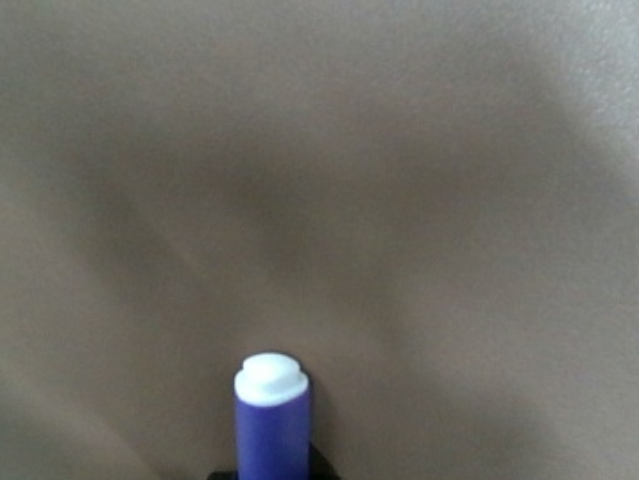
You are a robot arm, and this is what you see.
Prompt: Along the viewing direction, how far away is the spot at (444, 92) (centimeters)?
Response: Depth: 12.3 centimeters.

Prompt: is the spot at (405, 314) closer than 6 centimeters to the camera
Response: nope

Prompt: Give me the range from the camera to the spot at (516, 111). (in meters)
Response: Depth: 0.123 meters.

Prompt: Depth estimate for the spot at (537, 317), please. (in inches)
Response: That's 5.2 inches.

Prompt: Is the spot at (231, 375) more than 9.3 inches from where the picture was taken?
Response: nope

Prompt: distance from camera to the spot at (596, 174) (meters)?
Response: The depth is 0.124 meters.

